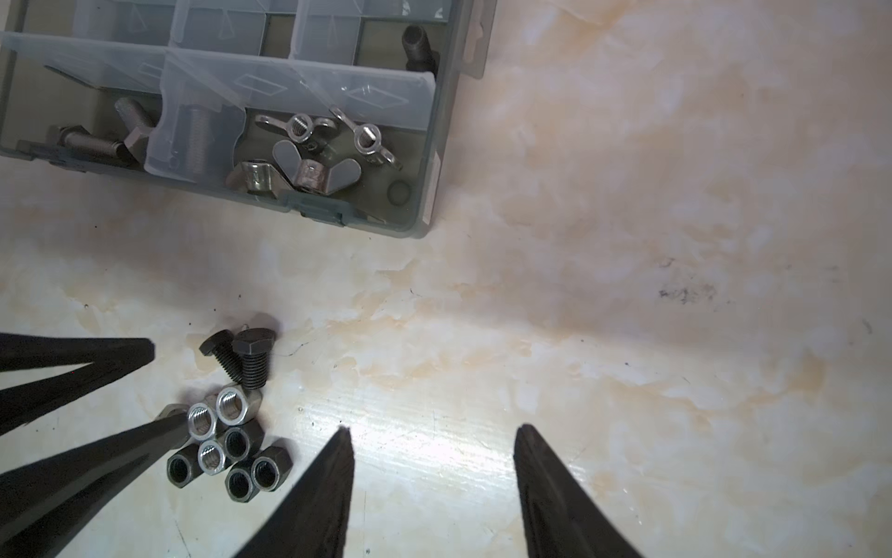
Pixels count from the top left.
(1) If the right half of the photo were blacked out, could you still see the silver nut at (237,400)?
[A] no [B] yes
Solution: B
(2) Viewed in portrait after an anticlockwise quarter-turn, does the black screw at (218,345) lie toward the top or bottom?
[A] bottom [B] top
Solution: A
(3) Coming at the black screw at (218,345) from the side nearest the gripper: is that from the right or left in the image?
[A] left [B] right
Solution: B
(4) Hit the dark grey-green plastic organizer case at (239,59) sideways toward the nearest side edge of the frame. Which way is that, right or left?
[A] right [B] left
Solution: B
